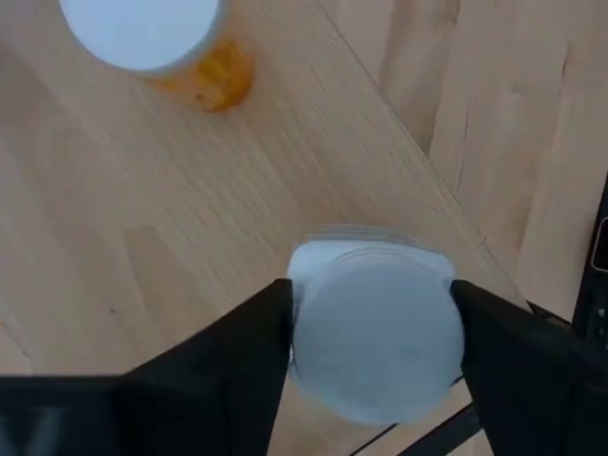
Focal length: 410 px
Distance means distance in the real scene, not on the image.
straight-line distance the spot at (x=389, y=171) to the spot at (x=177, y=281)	11 centimeters
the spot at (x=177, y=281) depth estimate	19 centimeters
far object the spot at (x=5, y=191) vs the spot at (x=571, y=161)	the spot at (x=571, y=161)
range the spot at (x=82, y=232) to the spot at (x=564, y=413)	19 centimeters
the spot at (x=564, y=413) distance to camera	6 centimeters
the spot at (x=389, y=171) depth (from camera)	18 centimeters
